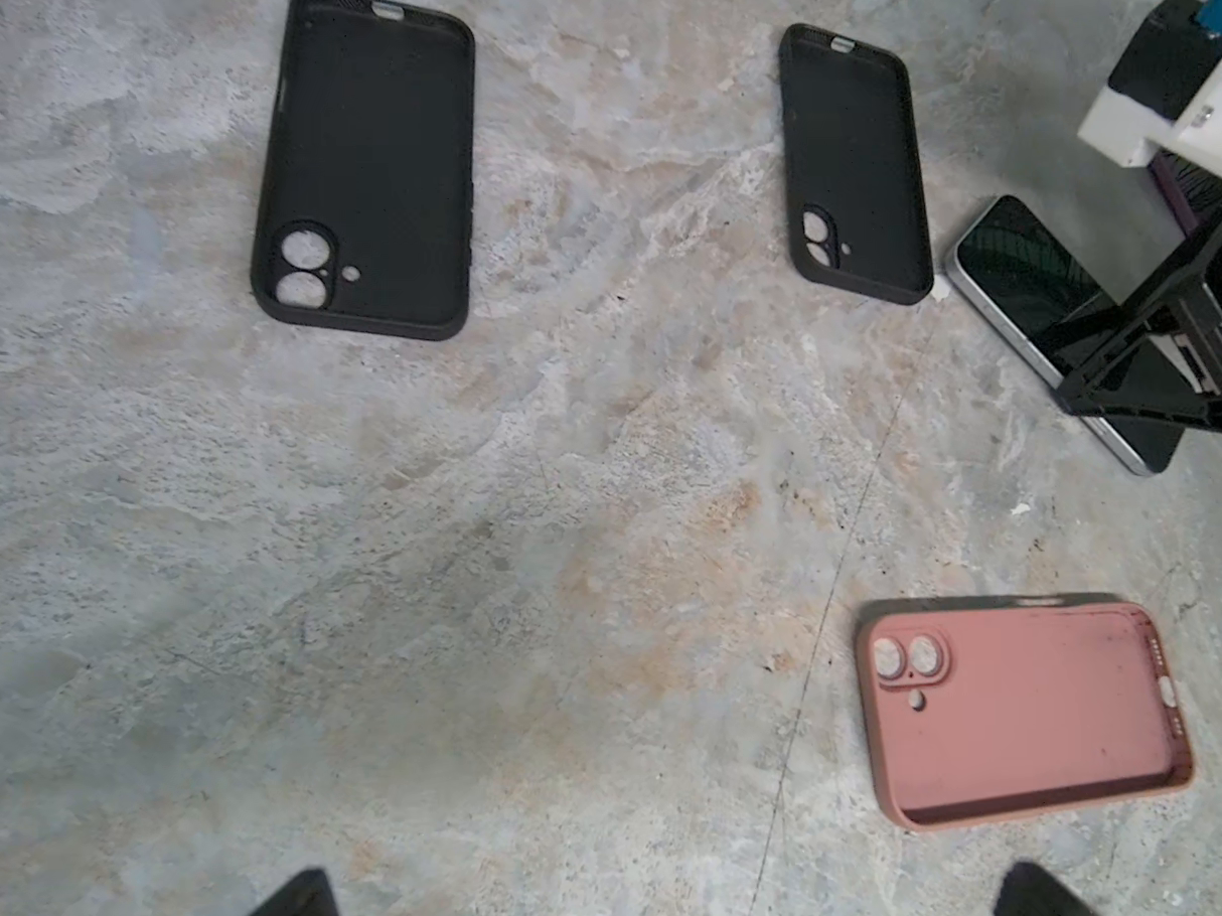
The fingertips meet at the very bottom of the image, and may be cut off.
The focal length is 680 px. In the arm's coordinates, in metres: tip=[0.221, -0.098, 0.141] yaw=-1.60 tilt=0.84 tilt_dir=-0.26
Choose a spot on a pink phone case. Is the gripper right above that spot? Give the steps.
Pink phone case: at (1037, 724)
Going straight down, the gripper lands at: (551, 828)
Offset right in the picture ≈ 0.198 m
Offset up in the picture ≈ 0.031 m
Picture right, in the arm's axes = (cos(yaw), sin(yaw)) = (cos(-1.60), sin(-1.60)) = (-0.029, -1.000)
Picture up, in the arm's axes = (-sin(yaw), cos(yaw)) = (1.000, -0.029)
Move = offset right × picture right + offset up × picture up = 0.198 × (-0.029, -1.000) + 0.031 × (1.000, -0.029) = (0.025, -0.199) m
Goal = tip + move = (0.221, -0.098) + (0.025, -0.199) = (0.246, -0.297) m
Length of the move = √(0.025² + (-0.199)²) = 0.201 m
Lined up (within 0.02 m)? 0.201 ≥ 0.02, so no
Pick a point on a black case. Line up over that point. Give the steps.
Black case: at (366, 174)
Going straight down, the gripper lands at: (551, 828)
Offset right in the picture ≈ -0.084 m
Offset up in the picture ≈ 0.227 m
Picture right, in the arm's axes = (cos(yaw), sin(yaw)) = (cos(-1.60), sin(-1.60)) = (-0.029, -1.000)
Picture up, in the arm's axes = (-sin(yaw), cos(yaw)) = (1.000, -0.029)
Move = offset right × picture right + offset up × picture up = -0.084 × (-0.029, -1.000) + 0.227 × (1.000, -0.029) = (0.229, 0.077) m
Goal = tip + move = (0.221, -0.098) + (0.229, 0.077) = (0.450, -0.021) m
Length of the move = √(0.229² + 0.077²) = 0.242 m
Lined up before the move (within 0.02 m)? 0.242 ≥ 0.02, so no
